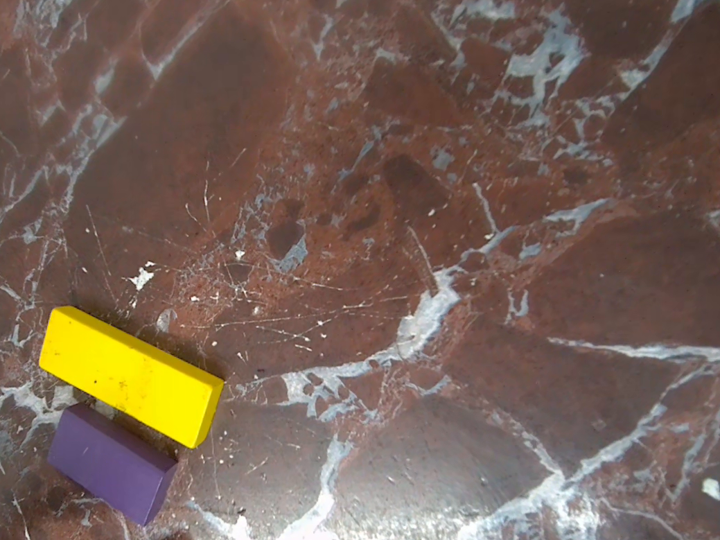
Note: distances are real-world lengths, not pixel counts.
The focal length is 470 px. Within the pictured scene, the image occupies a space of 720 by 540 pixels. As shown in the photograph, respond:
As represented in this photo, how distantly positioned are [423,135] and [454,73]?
0.024m

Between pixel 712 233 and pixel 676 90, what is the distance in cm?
4.9

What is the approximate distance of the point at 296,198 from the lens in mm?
207

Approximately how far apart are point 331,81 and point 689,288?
6.04 inches

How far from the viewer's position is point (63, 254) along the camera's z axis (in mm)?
219

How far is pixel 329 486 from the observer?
0.208 m

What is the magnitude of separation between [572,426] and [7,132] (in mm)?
295

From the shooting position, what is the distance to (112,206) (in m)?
0.216

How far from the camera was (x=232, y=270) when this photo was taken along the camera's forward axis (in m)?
0.211

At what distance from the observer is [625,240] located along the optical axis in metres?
0.197

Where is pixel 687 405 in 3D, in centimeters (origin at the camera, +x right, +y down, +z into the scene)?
(11.7, 4.8, 19.6)

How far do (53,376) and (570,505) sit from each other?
9.30 inches

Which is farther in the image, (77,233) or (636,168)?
(77,233)

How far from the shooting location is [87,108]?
21.6cm

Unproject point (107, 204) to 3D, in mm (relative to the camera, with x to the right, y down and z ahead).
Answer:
(-126, -31, 216)

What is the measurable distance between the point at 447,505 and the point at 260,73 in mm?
192

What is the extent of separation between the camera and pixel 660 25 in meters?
0.195

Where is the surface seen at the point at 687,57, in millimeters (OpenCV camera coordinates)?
(111, -68, 194)

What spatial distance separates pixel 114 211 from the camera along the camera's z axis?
21.6 centimetres
